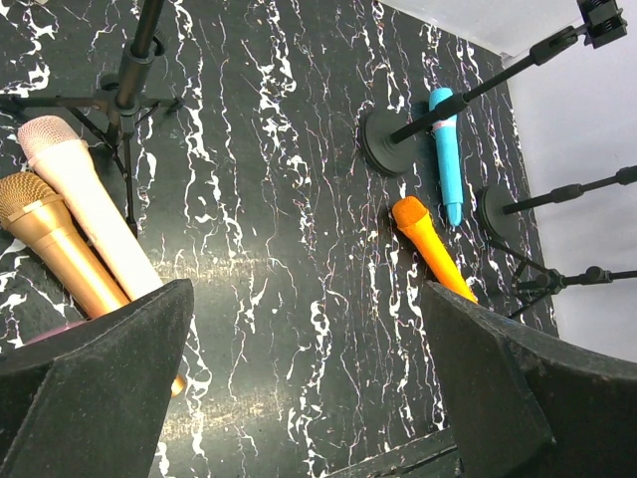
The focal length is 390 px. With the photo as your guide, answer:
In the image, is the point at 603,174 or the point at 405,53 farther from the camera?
the point at 603,174

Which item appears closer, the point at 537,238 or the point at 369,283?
the point at 369,283

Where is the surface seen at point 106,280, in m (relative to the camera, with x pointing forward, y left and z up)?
(0.342, 0.180, -0.034)

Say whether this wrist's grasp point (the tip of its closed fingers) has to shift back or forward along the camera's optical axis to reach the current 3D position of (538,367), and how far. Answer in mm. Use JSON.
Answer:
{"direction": "back", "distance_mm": 75}

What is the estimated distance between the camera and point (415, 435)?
1.746 ft

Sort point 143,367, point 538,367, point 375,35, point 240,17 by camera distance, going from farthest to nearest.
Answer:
point 375,35
point 240,17
point 143,367
point 538,367

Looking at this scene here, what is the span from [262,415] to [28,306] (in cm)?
25.0

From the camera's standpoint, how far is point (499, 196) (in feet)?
2.382

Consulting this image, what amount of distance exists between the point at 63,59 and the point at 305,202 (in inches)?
11.77

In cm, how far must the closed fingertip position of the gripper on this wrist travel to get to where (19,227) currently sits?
28.1

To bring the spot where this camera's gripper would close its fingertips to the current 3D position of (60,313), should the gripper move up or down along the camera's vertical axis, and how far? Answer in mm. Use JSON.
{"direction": "down", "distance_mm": 45}

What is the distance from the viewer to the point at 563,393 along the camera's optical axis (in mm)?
67

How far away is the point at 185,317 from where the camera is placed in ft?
0.465

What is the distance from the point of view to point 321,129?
1.790 feet

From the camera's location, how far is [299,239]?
491mm

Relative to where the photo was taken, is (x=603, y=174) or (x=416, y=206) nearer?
(x=416, y=206)

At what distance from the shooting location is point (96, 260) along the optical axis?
1.120ft

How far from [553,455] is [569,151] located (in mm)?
886

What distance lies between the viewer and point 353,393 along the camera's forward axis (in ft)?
1.613

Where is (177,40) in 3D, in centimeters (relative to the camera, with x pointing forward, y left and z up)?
(45.4, 15.7, 23.7)

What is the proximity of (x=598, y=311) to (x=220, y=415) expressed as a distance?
0.725m

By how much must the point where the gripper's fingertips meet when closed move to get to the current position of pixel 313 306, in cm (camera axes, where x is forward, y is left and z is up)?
(33.4, -0.4, -6.1)

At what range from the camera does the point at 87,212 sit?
0.341 metres

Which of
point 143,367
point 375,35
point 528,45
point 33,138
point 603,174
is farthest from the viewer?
point 528,45

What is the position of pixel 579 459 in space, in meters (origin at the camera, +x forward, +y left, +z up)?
(0.066, -0.046, -0.037)

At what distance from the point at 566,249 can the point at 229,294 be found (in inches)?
27.77

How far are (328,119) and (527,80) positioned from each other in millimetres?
582
